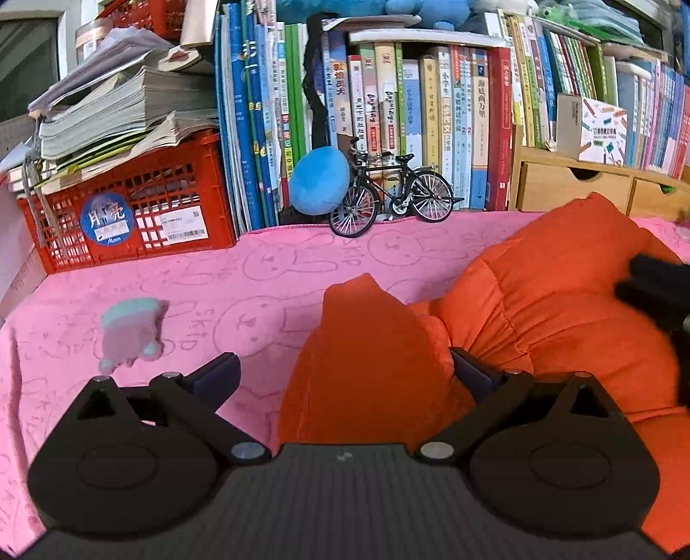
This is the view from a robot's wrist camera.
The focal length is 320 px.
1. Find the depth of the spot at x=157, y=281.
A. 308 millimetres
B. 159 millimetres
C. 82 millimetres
A
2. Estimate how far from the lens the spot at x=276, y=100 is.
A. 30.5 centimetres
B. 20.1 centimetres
A
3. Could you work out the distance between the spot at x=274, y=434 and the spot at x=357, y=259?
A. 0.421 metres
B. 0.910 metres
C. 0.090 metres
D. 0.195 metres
D
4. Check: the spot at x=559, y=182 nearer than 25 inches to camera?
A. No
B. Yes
B
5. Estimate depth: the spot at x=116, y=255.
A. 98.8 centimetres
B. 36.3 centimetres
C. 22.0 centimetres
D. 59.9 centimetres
B
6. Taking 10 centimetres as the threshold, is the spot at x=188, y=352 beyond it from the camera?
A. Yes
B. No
A
